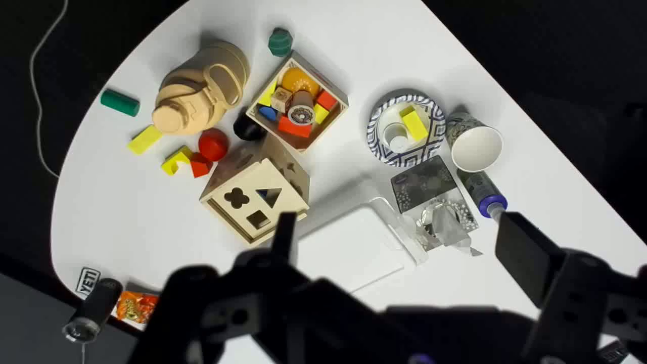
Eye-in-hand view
**Question:** Width of the patterned paper plate near column 398, row 99 please. Use millimetres.
**Answer:** around 153 millimetres

